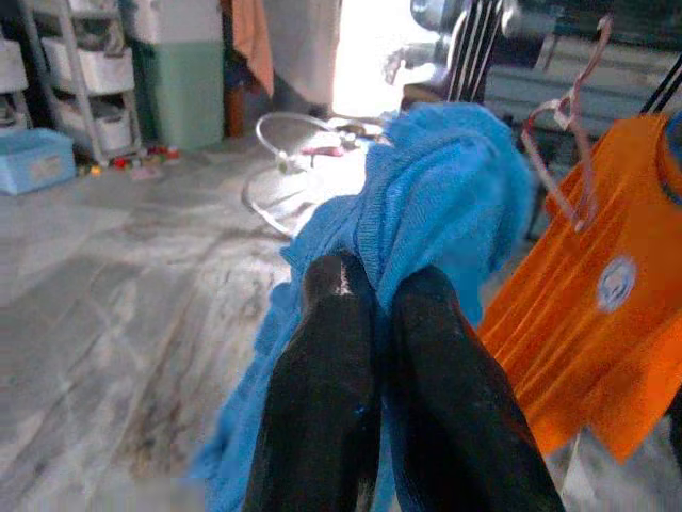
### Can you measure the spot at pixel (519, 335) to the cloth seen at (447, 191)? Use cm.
roughly 78.1 cm

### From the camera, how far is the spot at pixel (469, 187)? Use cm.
roughly 8.8 cm

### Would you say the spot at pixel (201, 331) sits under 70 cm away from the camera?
nope

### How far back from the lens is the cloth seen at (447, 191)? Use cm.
roughly 8.5 cm

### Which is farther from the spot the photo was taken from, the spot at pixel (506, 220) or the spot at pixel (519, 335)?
the spot at pixel (519, 335)

